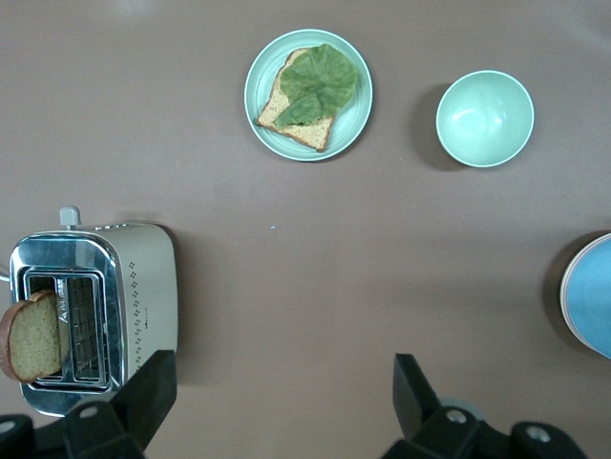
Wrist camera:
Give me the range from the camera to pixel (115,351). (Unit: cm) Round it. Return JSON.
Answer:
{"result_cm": 48}
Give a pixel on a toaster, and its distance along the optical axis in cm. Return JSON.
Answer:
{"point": [96, 316], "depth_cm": 48}
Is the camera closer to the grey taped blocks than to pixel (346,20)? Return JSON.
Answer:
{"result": null}
